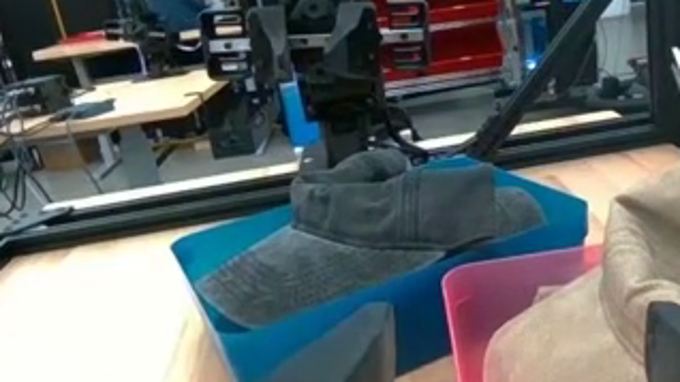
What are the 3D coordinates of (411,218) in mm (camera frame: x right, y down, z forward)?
(46, 18, 432)

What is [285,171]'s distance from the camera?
32.42 inches

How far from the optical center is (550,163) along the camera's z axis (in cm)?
77.3

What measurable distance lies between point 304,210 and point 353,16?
0.172 m

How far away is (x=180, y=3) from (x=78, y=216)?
3667 millimetres

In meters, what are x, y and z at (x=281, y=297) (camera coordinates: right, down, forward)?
(-0.033, 0.064, 0.424)

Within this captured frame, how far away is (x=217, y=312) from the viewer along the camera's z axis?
428 millimetres

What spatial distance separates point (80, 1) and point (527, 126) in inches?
163.19

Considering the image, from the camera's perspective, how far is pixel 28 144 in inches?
82.14

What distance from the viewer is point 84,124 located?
204.8 cm

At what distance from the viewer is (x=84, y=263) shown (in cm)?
73.4

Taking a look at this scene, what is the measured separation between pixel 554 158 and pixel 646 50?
0.535 feet

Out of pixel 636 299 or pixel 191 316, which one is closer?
pixel 636 299

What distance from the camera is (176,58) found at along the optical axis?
3.967 m

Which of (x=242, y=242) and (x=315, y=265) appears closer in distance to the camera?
(x=315, y=265)

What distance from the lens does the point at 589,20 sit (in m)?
0.717

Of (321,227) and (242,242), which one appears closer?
(321,227)

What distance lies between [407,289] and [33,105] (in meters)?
2.070

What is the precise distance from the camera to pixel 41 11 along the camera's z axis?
441.4cm

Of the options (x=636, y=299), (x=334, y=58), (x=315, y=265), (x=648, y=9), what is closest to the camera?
(x=636, y=299)

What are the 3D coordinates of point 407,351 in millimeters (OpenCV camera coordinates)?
(42, 99, 422)

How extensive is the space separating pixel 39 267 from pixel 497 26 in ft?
14.133

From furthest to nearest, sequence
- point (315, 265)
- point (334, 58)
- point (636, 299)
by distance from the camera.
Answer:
1. point (334, 58)
2. point (315, 265)
3. point (636, 299)
